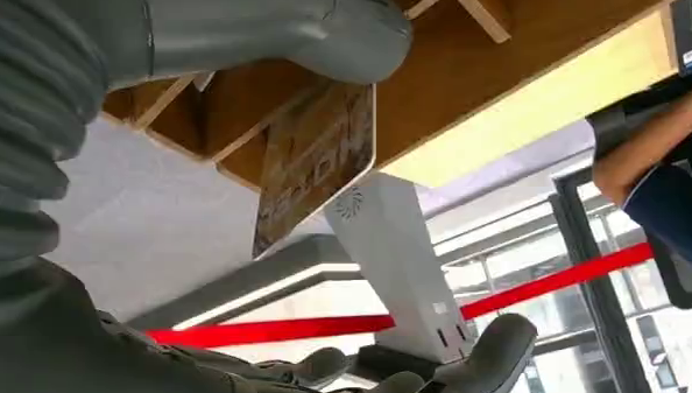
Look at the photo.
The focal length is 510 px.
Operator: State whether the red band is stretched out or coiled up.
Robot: Stretched out
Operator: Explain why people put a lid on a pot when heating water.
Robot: A lid keeps the heat in, so the water boils faster.
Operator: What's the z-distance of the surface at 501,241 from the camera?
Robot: 334.2 centimeters.
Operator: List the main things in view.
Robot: Grey gripper fingers, printed card, wooden compartments, pale grey box-shaped object, red band, windows, person's arm
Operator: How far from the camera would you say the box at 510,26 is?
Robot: 13.3 centimeters.
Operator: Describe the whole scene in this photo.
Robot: Grey robotic fingers frame a tilted indoor view, with a brown printed card near a wooden structure divided into compartments. A pale grey box-shaped object and a bright red band are behind it, with large windows in the background. Part of a person's arm shows at the right edge.
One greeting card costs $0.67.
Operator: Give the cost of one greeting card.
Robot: $0.67
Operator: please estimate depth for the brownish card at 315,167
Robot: 13.5 centimeters.
